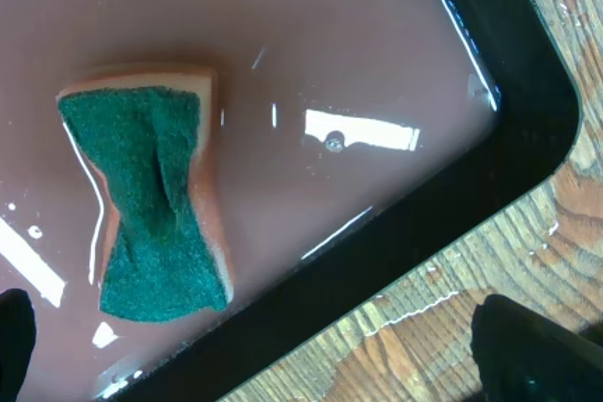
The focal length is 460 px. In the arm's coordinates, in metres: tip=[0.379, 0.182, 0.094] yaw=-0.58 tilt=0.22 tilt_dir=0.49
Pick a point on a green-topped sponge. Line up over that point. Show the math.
Green-topped sponge: pixel (153, 202)
Spot straight below the gripper: (228, 176)
Gap right in the image ≈ -0.027 m
Gap up in the image ≈ 0.000 m
Image right, in the arm's axes = (cos(yaw), sin(yaw)) = (cos(-0.58), sin(-0.58)) = (0.836, -0.548)
Image up, in the arm's axes = (-sin(yaw), cos(yaw)) = (0.548, 0.836)
Move = gap right * image right + gap up * image up = -0.027 * (0.836, -0.548) + 0.000 * (0.548, 0.836) = (-0.023, 0.015) m
Target = tip + move = (0.379, 0.182) + (-0.023, 0.015) = (0.356, 0.197) m
Length of the move = sqrt((-0.023)^2 + 0.015^2) = 0.027 m
Lined up already (within 0.02 m)? 0.027 >= 0.02, so no
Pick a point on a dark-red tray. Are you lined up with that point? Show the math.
Dark-red tray: pixel (505, 27)
Spot straight below the gripper: (228, 176)
Gap right in the image ≈ 0.094 m
Gap up in the image ≈ 0.059 m
Image right, in the arm's axes = (cos(yaw), sin(yaw)) = (cos(-0.58), sin(-0.58)) = (0.836, -0.548)
Image up, in the arm's axes = (-sin(yaw), cos(yaw)) = (0.548, 0.836)
Move = gap right * image right + gap up * image up = 0.094 * (0.836, -0.548) + 0.059 * (0.548, 0.836) = (0.111, -0.002) m
Target = tip + move = (0.379, 0.182) + (0.111, -0.002) = (0.490, 0.180) m
Length of the move = sqrt(0.111^2 + (-0.002)^2) = 0.111 m
Lined up (within 0.02 m)? 0.111 >= 0.02, so no
